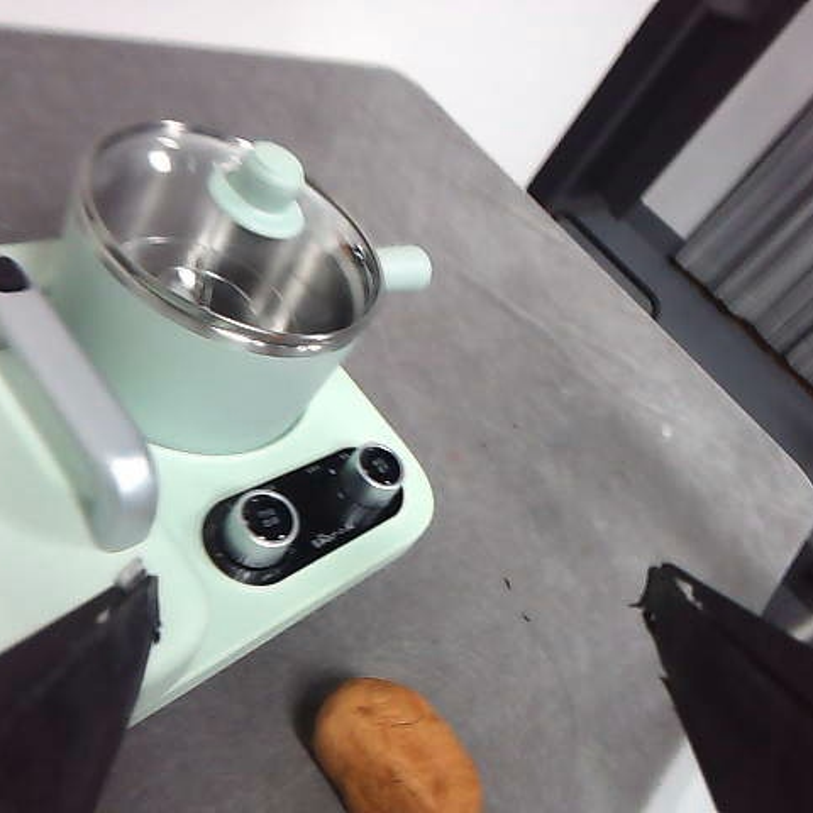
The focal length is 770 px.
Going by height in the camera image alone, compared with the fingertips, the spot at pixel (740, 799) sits lower.
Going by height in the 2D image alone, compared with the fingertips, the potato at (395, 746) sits lower.
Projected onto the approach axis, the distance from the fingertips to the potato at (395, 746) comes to 18.6 centimetres.
